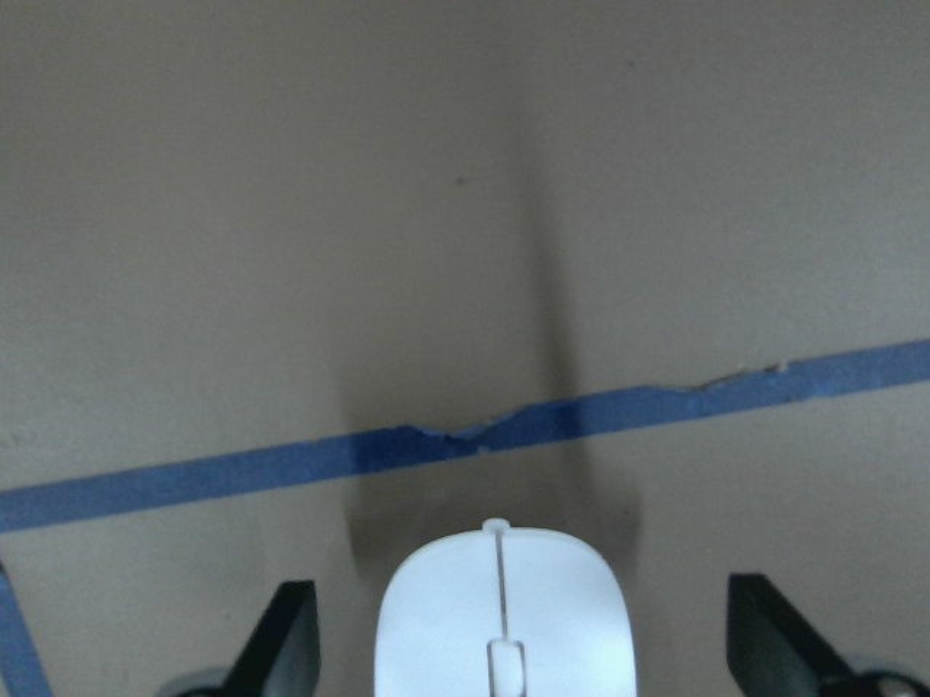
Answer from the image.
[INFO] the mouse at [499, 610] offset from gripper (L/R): 0.5 cm to the left.
